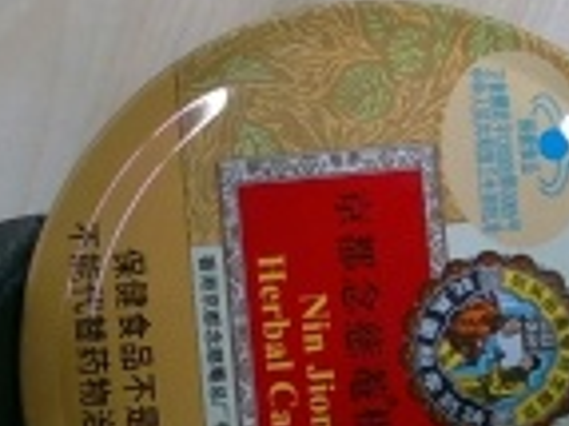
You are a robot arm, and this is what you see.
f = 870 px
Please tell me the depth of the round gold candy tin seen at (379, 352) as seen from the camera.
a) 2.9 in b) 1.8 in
a

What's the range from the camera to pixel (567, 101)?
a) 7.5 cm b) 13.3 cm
a

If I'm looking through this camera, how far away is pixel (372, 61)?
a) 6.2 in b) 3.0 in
b

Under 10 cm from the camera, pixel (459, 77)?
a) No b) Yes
b

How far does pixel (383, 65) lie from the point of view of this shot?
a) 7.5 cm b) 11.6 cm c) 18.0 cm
a

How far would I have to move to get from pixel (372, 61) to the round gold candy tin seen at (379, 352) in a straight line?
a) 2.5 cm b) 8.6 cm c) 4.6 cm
a

